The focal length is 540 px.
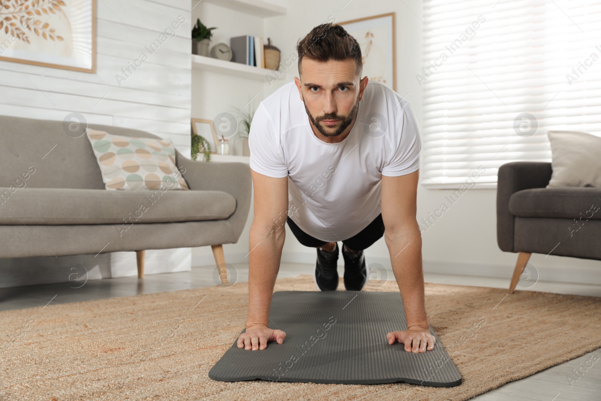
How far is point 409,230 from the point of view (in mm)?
1479

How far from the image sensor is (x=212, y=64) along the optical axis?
4.04 meters

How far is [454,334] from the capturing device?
1.65 metres

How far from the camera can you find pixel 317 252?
241 cm

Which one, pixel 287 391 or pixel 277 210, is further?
pixel 277 210

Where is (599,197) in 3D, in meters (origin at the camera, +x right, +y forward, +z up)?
(1.22, 2.18, 0.01)

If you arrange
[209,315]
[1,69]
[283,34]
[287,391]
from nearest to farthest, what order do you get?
[287,391], [209,315], [1,69], [283,34]

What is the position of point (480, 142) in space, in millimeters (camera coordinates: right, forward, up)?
(1207, 3584, 387)

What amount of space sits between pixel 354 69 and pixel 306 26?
3311mm

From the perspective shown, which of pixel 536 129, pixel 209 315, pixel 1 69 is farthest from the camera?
pixel 536 129

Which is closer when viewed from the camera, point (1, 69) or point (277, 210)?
point (277, 210)

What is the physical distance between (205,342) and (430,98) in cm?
280

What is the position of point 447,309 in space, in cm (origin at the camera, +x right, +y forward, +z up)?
(57, 208, -42)

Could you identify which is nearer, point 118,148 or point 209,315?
point 209,315

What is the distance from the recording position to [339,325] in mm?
1676

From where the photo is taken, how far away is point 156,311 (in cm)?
203

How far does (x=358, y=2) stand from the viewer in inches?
165

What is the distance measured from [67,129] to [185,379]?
2.12m

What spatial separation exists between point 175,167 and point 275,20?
2211mm

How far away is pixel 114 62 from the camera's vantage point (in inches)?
129

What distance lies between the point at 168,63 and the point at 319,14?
141 cm

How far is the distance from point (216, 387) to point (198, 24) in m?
3.42

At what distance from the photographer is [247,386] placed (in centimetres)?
113
